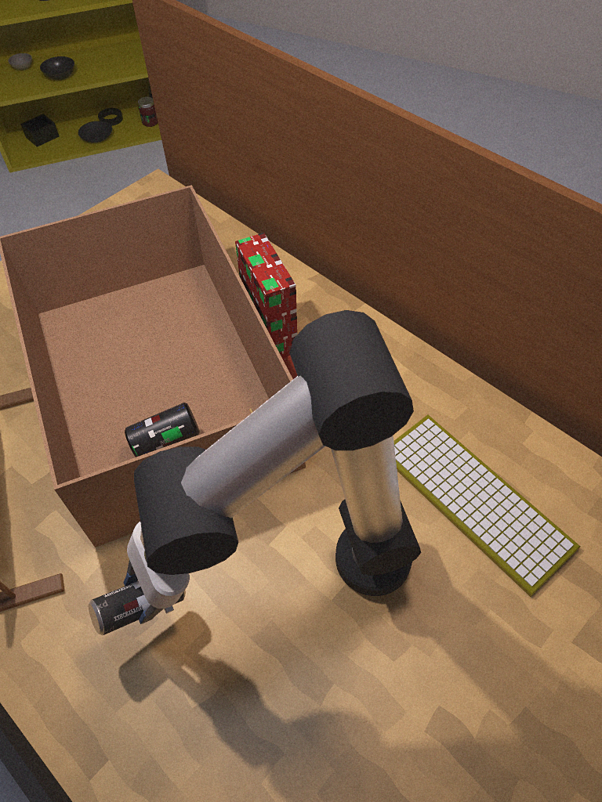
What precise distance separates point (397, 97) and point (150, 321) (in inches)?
88.99

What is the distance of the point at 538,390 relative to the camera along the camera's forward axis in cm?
129.8

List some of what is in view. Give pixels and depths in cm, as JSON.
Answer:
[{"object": "can", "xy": [161, 430], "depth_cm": 116.9}]

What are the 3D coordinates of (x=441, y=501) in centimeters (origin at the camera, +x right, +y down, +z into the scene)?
(25.1, 17.9, 116.4)

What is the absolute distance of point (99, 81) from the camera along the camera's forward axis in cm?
267.5

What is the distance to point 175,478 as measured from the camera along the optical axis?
27.37 inches

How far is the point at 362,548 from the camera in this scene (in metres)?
0.97

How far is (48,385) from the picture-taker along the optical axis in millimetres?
1225

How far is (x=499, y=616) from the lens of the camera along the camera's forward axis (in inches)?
41.87

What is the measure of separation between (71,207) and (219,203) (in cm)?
124.8

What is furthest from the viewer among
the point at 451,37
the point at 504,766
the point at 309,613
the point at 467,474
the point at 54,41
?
the point at 451,37

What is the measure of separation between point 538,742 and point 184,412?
76.8cm

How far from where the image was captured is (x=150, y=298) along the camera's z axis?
1478mm

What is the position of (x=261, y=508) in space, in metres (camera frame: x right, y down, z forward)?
(-0.071, 0.195, 1.180)

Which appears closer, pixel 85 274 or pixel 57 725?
pixel 57 725

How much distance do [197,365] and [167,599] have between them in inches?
25.08

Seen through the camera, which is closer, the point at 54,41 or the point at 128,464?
the point at 128,464

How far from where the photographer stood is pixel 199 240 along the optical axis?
1.48m
